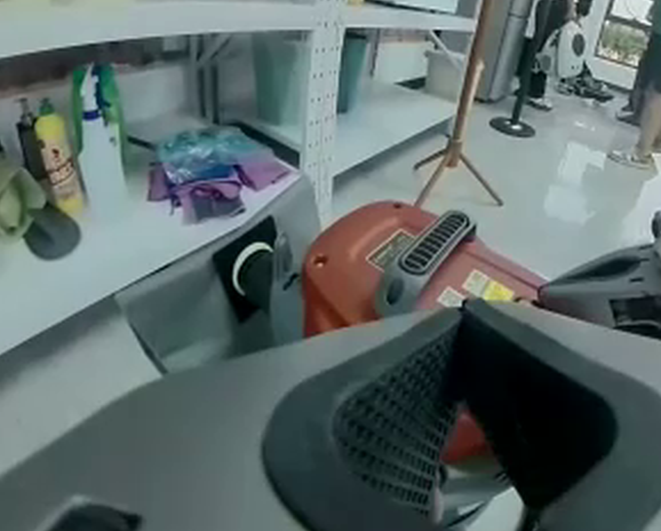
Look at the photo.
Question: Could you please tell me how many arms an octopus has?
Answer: An octopus has eight arms.

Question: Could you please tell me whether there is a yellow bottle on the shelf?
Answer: Yes, there is a yellow bottle on the shelf.

Question: i need the depth for the spot @ x=378, y=257
A rough figure will do.
Answer: 337 mm

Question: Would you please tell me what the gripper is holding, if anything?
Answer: The gripper does not appear to be holding anything.

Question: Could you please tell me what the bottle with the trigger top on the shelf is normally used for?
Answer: It is normally used for spraying liquid, such as a cleaning product.

Question: Estimate the distance from the camera to the point at x=376, y=239. A rough figure will do.
Answer: 354 mm

